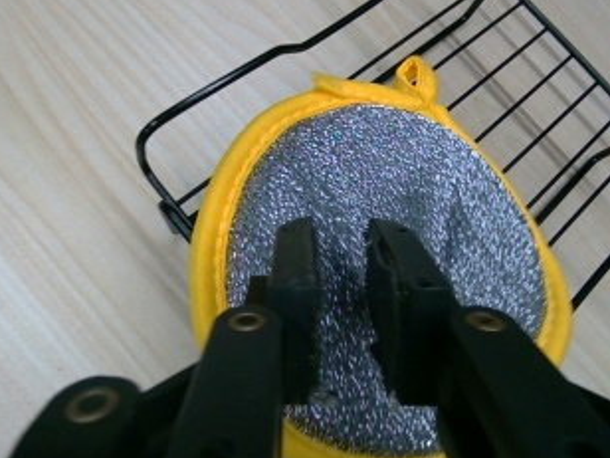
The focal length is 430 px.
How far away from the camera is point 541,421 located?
0.05 m

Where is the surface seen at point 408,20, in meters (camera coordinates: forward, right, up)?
(0.235, 0.057, 0.114)

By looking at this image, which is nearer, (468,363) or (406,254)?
(468,363)

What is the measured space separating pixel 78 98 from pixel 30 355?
0.361 feet

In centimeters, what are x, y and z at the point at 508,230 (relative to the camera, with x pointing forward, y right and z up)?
(13.2, 6.2, -0.1)

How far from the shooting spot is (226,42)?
210 mm

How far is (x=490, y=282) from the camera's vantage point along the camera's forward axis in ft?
0.41

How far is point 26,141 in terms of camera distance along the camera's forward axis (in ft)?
0.59

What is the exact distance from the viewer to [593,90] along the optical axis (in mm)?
248

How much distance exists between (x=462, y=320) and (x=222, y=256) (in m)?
0.07

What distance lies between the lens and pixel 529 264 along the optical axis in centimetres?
13.1

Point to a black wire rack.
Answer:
(517,50)

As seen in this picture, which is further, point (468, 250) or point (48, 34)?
point (48, 34)

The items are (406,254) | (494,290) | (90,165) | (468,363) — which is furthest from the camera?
(90,165)

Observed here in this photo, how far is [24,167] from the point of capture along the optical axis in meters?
0.18

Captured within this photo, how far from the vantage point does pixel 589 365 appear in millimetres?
206

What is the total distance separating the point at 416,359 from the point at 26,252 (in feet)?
0.53

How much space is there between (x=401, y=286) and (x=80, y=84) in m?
0.18
